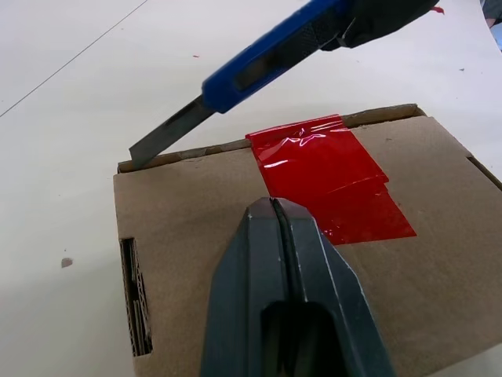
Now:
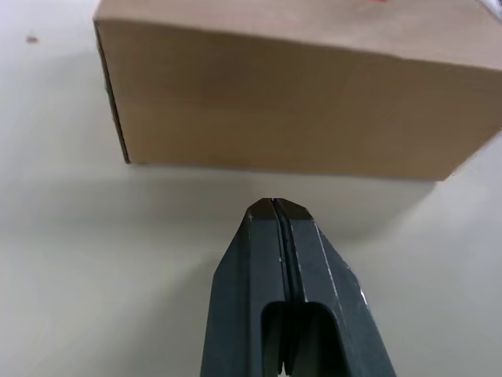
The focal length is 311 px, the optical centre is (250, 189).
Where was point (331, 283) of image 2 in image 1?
on the gripper
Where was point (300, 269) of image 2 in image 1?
on the gripper
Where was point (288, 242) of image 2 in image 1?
on the gripper
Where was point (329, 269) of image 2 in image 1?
on the gripper
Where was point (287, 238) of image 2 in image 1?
on the gripper
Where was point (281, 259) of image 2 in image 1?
on the gripper
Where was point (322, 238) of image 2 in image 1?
on the gripper
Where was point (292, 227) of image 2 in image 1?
on the gripper
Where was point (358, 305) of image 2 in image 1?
on the gripper
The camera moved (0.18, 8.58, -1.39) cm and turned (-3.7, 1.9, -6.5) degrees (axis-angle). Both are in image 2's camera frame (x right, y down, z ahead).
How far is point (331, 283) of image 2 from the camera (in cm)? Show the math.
In image 1: it moves with the camera, so can't triangulate
Depth by eye ≈ 5.9 cm
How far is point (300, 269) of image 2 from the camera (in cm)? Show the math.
In image 1: it moves with the camera, so can't triangulate
Depth by eye ≈ 6.0 cm
